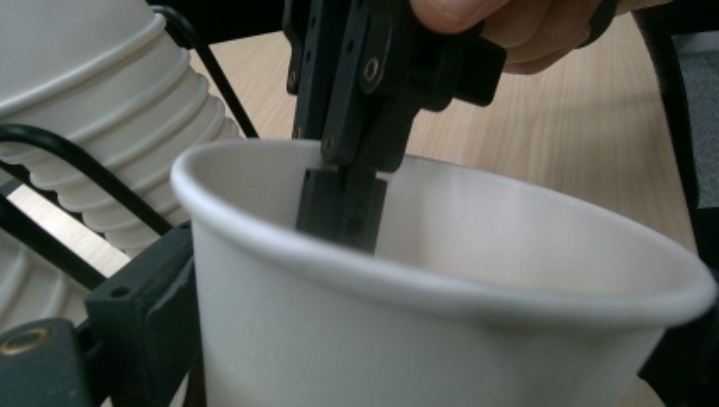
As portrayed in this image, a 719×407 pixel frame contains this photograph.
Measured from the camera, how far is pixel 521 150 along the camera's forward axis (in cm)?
23.8

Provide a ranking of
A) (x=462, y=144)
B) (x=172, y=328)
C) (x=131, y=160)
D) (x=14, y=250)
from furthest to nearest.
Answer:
(x=462, y=144), (x=131, y=160), (x=14, y=250), (x=172, y=328)

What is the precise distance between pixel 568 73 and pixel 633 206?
131 mm

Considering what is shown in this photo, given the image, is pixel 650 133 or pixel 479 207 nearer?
pixel 479 207

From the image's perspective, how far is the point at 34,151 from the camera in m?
0.132

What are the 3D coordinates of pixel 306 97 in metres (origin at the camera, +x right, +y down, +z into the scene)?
(-0.017, -0.033, 0.116)

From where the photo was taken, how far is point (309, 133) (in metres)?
0.116

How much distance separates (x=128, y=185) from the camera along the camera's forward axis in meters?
0.150

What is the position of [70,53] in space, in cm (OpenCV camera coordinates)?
(-10.0, -5.2, 12.6)

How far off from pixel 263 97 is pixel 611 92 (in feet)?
1.008

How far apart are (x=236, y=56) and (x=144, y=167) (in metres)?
0.402

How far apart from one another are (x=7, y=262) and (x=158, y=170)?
5.8cm

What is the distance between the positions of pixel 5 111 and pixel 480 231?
0.157 m

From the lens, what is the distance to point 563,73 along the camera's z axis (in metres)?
0.277

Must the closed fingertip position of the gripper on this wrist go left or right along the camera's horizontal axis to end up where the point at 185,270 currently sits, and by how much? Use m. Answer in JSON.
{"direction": "left", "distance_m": 0.043}

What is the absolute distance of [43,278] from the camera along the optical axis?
0.410ft

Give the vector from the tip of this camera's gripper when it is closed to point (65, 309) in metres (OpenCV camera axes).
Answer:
(-0.113, 0.030, 0.015)

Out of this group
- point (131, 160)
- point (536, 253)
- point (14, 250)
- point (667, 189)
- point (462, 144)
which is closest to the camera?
point (536, 253)

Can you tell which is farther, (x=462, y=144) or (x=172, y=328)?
(x=462, y=144)

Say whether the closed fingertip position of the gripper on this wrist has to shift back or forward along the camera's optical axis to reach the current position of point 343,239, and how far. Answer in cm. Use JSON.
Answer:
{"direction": "back", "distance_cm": 2.1}

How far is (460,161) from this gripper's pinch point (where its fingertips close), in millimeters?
149

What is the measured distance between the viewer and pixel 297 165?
9.3 cm

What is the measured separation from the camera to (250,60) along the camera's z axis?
1.558 ft

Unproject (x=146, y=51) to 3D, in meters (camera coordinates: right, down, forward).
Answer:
(-0.086, -0.061, 0.147)

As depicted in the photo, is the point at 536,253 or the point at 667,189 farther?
the point at 667,189

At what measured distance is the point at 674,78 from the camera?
23.0 cm

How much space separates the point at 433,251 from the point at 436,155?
166 millimetres
